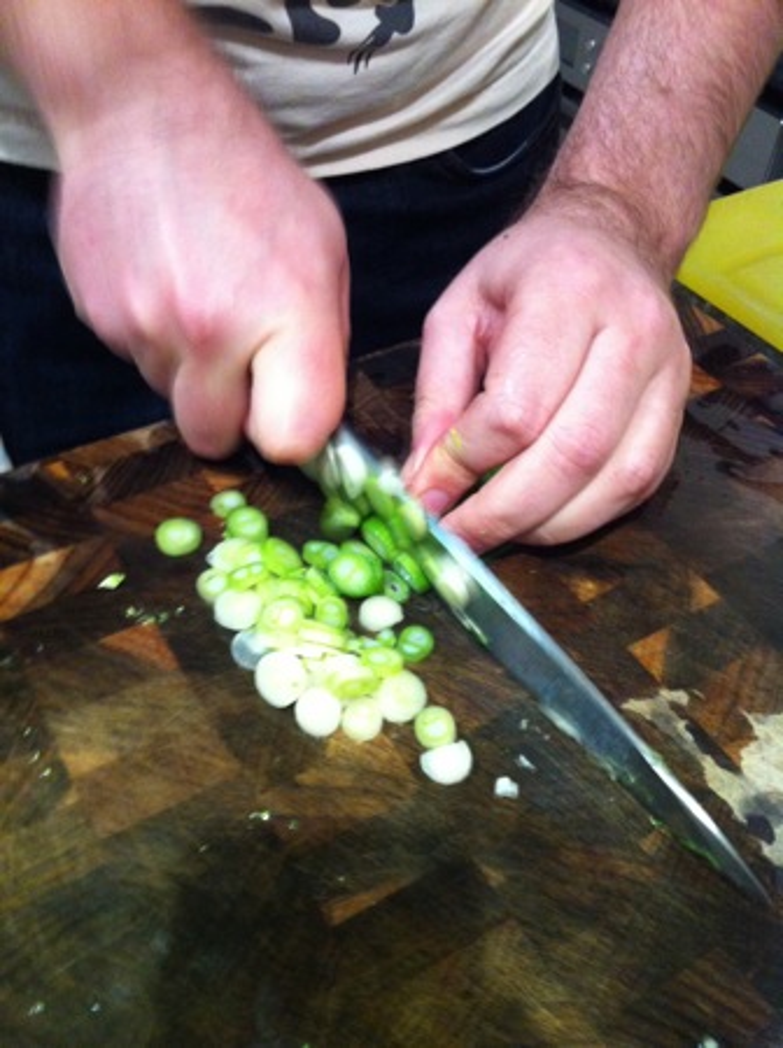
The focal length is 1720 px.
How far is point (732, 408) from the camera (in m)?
0.72
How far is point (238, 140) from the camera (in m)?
0.56
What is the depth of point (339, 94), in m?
0.70
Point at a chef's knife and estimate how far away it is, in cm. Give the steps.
Position in the image: (541, 664)
Edges: (332, 441), (760, 897)
Span in the image = √((760 - 332)² + (897 - 441)²) = 625 px
True span ≈ 22.0 cm
Depth = focal length · true span / span in the image = 1720 · 22.0 / 625 = 60.5 cm
